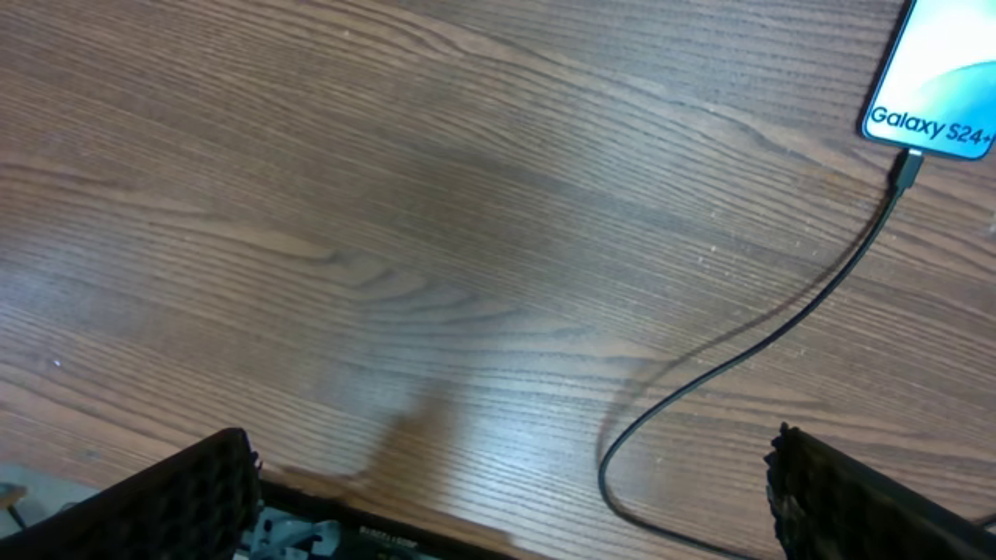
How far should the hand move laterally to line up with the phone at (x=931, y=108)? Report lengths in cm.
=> right 25.5 cm
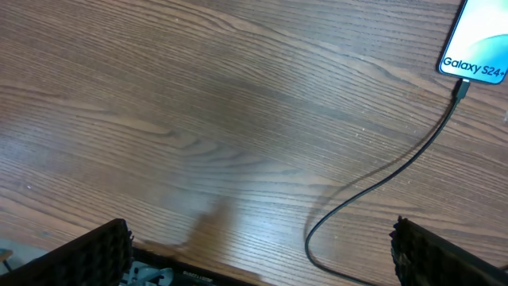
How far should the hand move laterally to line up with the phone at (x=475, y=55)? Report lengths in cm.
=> right 25.5 cm
